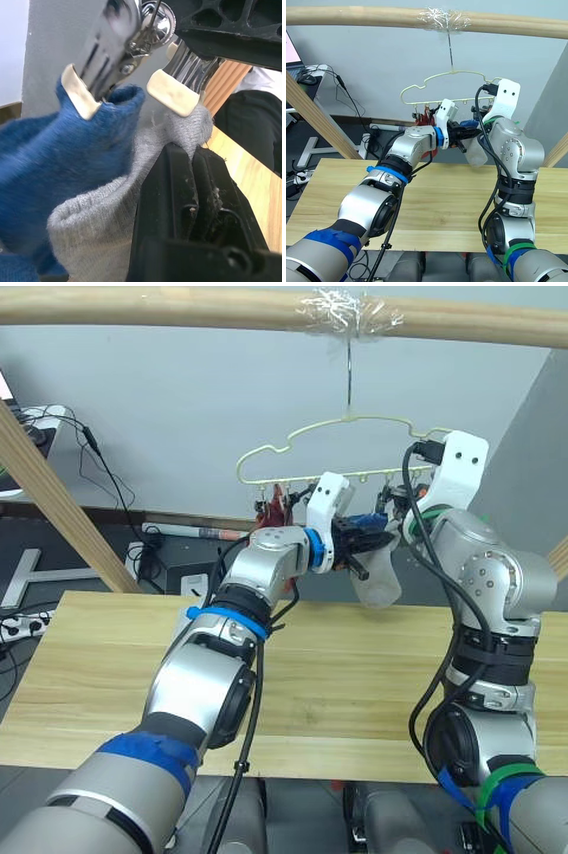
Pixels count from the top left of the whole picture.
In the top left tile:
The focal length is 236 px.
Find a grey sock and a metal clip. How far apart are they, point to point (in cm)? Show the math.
Grey sock: pixel (118, 205), depth ≈ 8.4 cm
Metal clip: pixel (171, 79), depth ≈ 8.0 cm
Gap in the image plane ≈ 4.8 cm
Depth gap = 8.4 - 8.0 = 0.4 cm
Total distance = sqrt(gap in the image plane^2 + depth gap^2) = sqrt(4.8^2 + 0.4^2) = 4.8 cm
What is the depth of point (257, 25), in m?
0.07
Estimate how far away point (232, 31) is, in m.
0.07
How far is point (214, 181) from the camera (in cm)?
7.0
